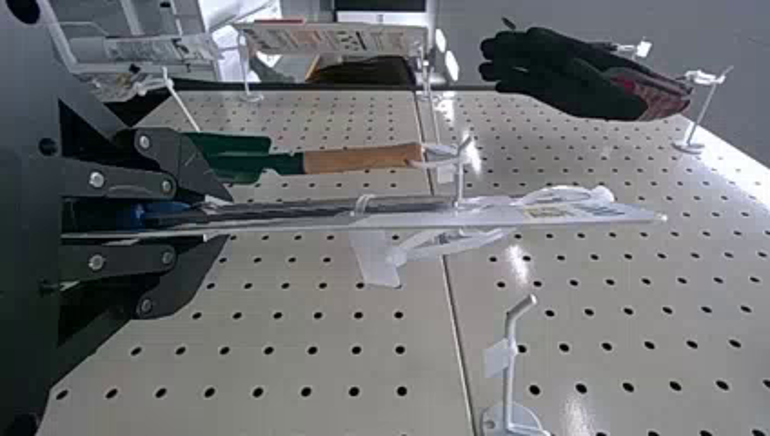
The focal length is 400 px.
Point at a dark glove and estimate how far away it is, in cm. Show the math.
Position in the image: (556, 68)
Opposite edges: (574, 115), (591, 45)
Apparent size = sqrt((591 - 574)**2 + (115 - 45)**2) = 72 px
Actual size ~ 7.5 cm
Depth = focal length * actual size / apparent size = 400 * 7.5 / 72 = 41.7 cm
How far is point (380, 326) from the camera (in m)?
0.275
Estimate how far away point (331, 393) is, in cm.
23.5
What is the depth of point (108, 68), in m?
0.587
